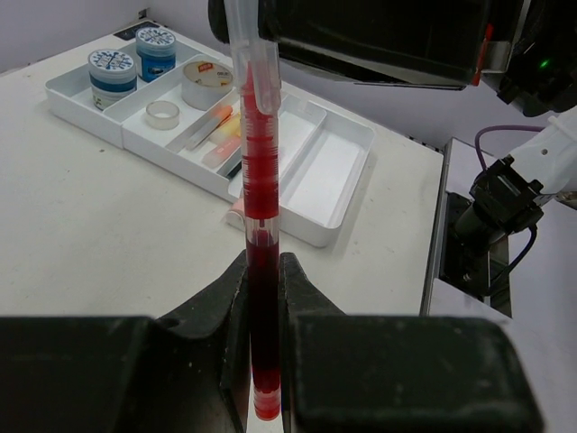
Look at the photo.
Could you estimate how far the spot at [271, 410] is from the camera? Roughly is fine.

It's roughly 0.12 metres from the lens.

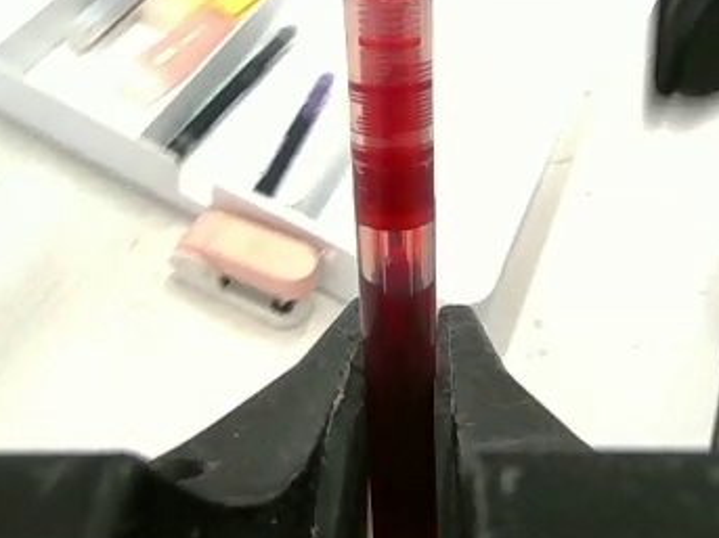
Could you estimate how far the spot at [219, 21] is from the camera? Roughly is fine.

It's roughly 0.45 metres from the lens.

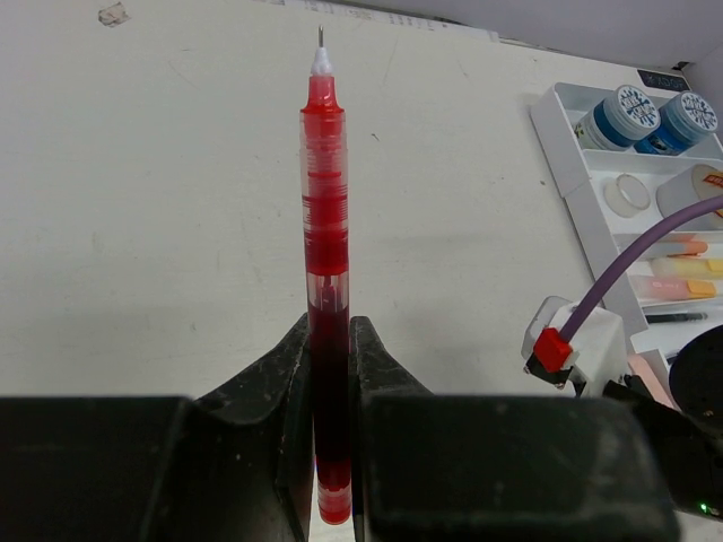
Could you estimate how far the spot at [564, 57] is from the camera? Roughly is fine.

It's roughly 0.62 metres from the lens.

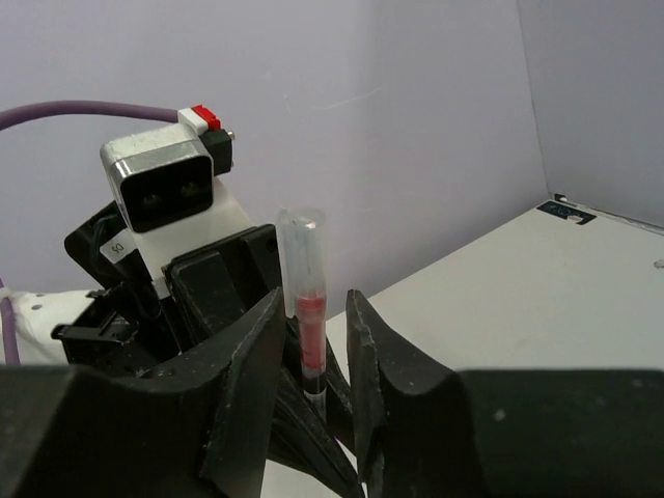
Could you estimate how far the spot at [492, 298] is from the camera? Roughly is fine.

It's roughly 0.62 metres from the lens.

